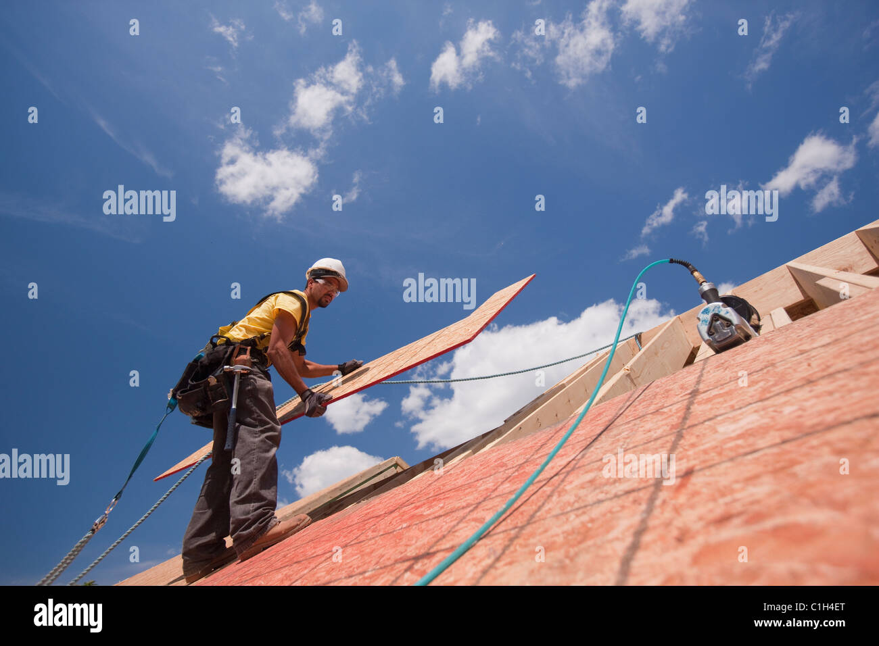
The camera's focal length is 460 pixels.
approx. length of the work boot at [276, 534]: 0.34 meters
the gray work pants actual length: 0.89 meters
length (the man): 1.51 meters
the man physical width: 0.49 meters
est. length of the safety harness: 0.76 meters
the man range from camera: 2.02 meters
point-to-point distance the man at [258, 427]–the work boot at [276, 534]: 0.45 meters
